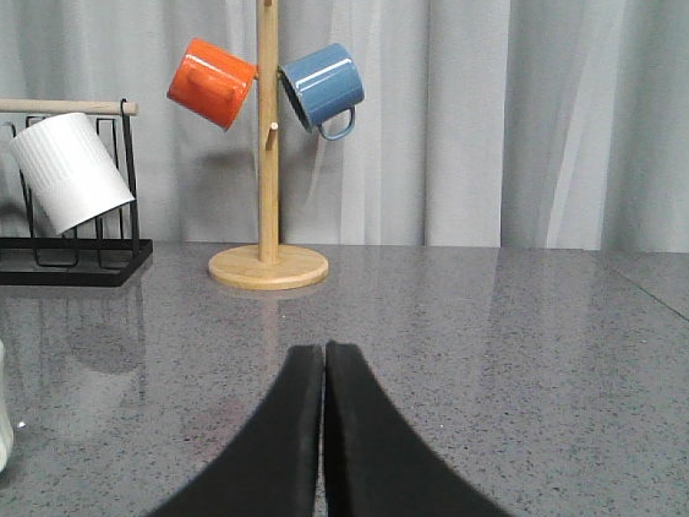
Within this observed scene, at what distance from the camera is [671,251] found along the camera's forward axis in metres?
0.784

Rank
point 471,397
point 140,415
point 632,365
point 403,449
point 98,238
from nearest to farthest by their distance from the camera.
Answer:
point 403,449
point 140,415
point 471,397
point 632,365
point 98,238

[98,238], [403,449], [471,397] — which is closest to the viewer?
[403,449]

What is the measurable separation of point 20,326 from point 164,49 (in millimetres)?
388

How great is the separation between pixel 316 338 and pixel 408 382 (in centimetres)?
9.8

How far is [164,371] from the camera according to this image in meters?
0.439

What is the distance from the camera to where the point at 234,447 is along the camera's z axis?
7.9 centimetres

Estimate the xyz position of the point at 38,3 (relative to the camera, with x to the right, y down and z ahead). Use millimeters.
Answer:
(-361, -301, 697)

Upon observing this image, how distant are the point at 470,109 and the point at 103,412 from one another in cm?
54.2

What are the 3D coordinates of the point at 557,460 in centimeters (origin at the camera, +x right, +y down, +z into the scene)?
(12.2, 11.6, 35.7)

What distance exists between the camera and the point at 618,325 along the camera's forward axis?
55.7 cm

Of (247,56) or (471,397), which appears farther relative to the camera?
(247,56)

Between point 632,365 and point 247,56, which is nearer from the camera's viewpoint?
point 632,365

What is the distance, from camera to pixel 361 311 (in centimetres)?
56.5

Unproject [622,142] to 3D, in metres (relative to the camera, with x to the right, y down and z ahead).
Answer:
(0.344, -0.144, 0.763)

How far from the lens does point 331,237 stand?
2.595ft

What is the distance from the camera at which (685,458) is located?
36.2cm

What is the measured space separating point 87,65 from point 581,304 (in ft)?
2.026

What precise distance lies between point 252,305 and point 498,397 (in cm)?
24.8

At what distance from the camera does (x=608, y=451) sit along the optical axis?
36.7 cm

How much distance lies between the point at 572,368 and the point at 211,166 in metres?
0.490

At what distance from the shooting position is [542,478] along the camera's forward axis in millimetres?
341

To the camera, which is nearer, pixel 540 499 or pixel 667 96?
pixel 540 499
